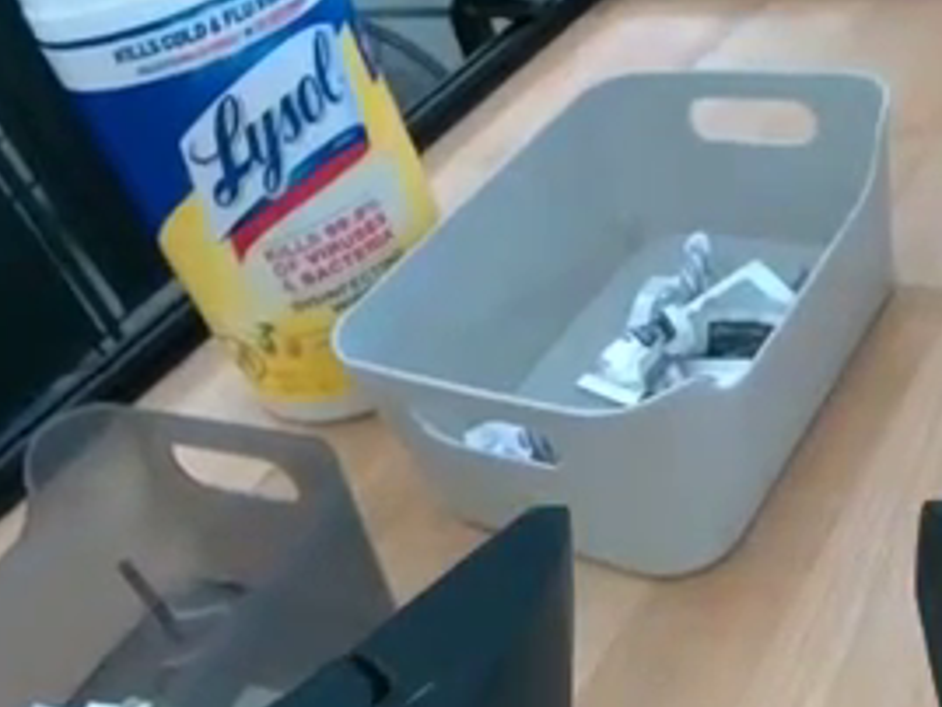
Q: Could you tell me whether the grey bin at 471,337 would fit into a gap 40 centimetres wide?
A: Yes.
